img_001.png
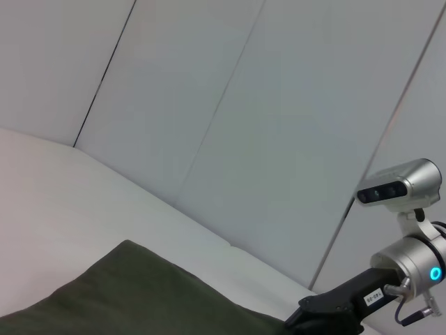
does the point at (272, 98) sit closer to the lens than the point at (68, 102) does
Yes.
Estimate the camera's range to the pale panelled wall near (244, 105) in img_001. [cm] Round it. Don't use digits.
One hundred centimetres.
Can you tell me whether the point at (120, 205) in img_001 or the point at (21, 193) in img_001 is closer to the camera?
The point at (21, 193) in img_001.
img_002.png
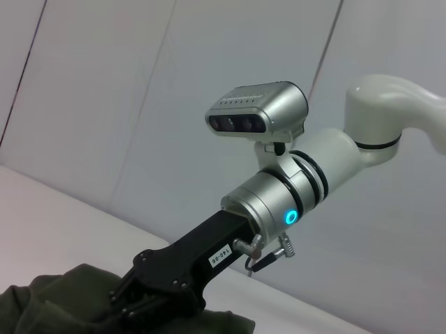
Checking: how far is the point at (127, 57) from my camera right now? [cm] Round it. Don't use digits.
One hundred five centimetres.
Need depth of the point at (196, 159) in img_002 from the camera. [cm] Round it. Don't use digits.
Ninety-six centimetres.
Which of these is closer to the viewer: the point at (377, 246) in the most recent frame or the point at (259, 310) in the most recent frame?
The point at (259, 310) in the most recent frame.
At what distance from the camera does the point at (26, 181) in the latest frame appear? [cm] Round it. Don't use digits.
One hundred nine centimetres.
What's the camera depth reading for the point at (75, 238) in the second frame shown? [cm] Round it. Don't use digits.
Seventy-four centimetres.
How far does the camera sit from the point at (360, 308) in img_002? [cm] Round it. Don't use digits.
Eighty centimetres.
